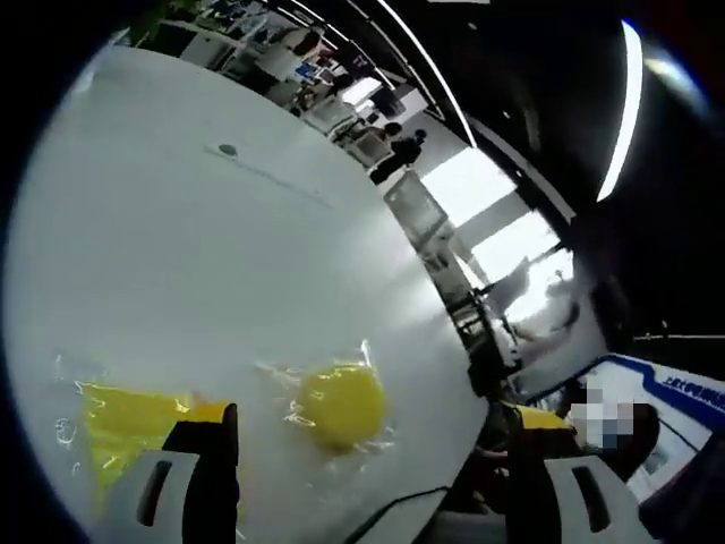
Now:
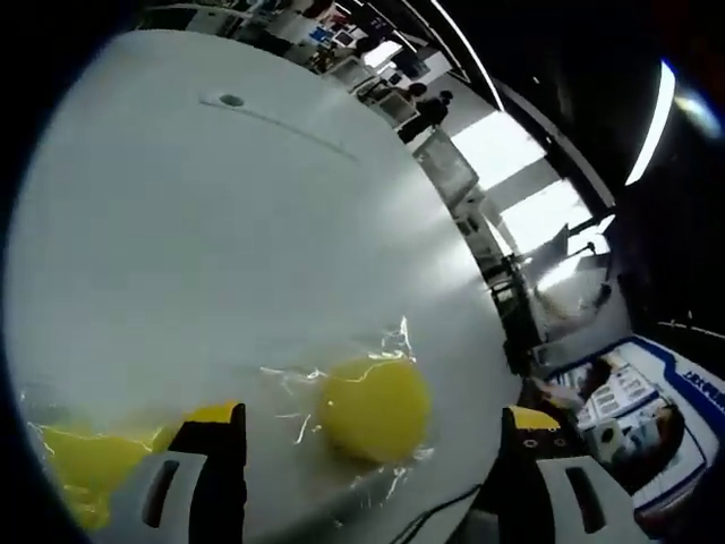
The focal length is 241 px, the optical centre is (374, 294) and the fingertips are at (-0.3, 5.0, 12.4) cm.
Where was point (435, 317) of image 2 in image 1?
[399, 342]
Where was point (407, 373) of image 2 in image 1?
[366, 374]
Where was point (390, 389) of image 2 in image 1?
[351, 388]
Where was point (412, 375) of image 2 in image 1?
[371, 377]
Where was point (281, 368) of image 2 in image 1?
[273, 366]
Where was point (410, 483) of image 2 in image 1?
[380, 472]
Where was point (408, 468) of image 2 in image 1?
[376, 457]
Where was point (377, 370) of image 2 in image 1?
[340, 372]
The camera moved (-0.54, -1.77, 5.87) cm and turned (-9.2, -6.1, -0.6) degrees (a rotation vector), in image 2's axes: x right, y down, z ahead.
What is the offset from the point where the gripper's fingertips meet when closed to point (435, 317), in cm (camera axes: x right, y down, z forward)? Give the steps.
In image 1: (399, 342)
Lens distortion: too large to triangulate
Depth ≈ 31.4 cm
Right of the camera ≈ 8.1 cm
Down from the camera ≈ 3.1 cm
From the fingertips = (right, down, depth) - fingertips = (8.1, 3.1, 31.4) - (-0.3, 5.0, 12.4) = (8.4, -1.9, 19.0) cm
Would the fingertips close on that exact spot? no
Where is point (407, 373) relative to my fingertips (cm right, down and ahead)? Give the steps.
In image 1: (366, 374)
Lens distortion: small
Corrected for the turn = (366, 374) rotated by (9.2, 6.1, 0.6) degrees = (391, 333)
Parallax in y = 333 - 373 = -40 px
Pixels from centre = 333 - 294 = 39 px
Depth = (focal length * move down - pixels from centre * move ahead) / parallax = (241 * (-1.77) - 39 * 5.87) / (-40) = (-426.57 - 228.93) / (-40) = -655.5 / (-40) = 16.4 cm
Right of the camera ≈ 2.3 cm
Down from the camera ≈ 5.6 cm
From the fingertips = (right, down, depth) - fingertips = (2.3, 5.6, 16.4) - (-0.3, 5.0, 12.4) = (2.6, 0.6, 4.0) cm
Would the fingertips close on that exact spot? no
